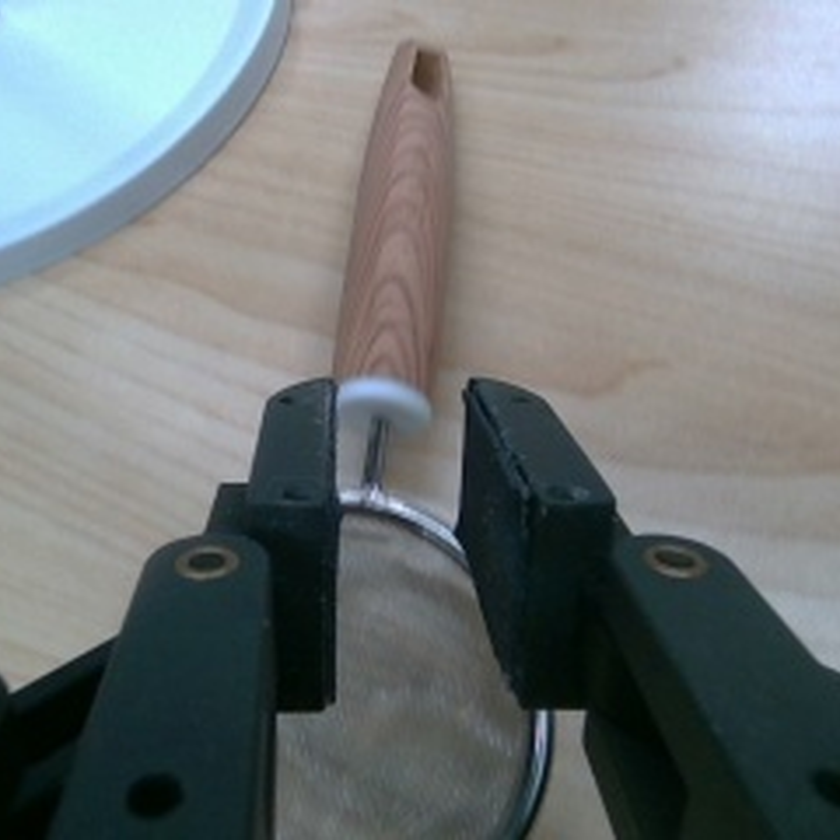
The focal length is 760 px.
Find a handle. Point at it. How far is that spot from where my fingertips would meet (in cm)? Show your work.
Where the fingertips would meet: pixel (415, 464), depth ≈ 11.2 cm
Handle: pixel (400, 225), depth ≈ 17.2 cm
Ahead = object depth − fingertip depth = 17.2 − 11.2 = 6.0 cm
Right of the fingertips ≈ 0.1 cm
Down from the fingertips ≈ -5.0 cm
Total distance = √(ahead² + right² + down²) = √(6.0² + 0.1² + (-5.0)²) = 7.8 cm
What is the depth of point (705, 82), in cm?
20.4
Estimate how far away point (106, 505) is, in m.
0.174
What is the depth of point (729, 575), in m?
0.070
